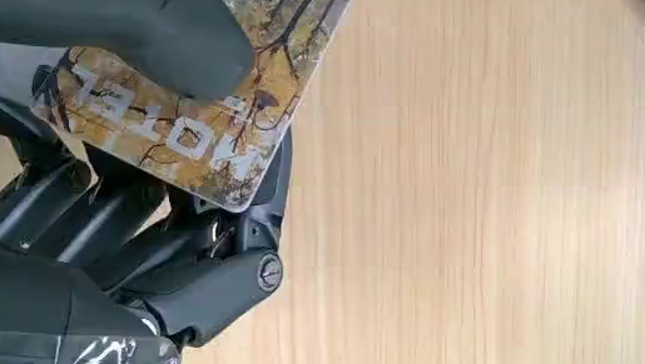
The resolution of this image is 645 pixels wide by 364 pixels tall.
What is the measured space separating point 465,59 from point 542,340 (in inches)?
7.61

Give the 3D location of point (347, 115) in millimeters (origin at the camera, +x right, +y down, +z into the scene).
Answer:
(11, -32, 267)

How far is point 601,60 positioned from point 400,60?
16.4 centimetres

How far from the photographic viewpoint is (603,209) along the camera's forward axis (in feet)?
1.28

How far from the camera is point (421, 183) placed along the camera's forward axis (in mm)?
299

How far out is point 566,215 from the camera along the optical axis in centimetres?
37.2

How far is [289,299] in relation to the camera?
26.0cm

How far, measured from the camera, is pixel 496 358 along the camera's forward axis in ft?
1.16

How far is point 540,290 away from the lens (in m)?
0.37

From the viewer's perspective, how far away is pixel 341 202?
0.890 ft

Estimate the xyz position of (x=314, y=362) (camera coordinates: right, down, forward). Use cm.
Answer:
(-0.5, 9.0, 27.6)

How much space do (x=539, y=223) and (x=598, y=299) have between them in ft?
0.29

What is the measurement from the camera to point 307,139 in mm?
255

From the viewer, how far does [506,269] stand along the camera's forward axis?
1.140 feet

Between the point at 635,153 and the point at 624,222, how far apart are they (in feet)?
0.16

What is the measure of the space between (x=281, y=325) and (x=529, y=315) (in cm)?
18.2

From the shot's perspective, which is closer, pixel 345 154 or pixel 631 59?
pixel 345 154

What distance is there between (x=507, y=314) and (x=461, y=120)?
0.419ft

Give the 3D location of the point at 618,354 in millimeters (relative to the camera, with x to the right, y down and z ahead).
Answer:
(207, 122, 426)

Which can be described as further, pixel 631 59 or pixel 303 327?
pixel 631 59
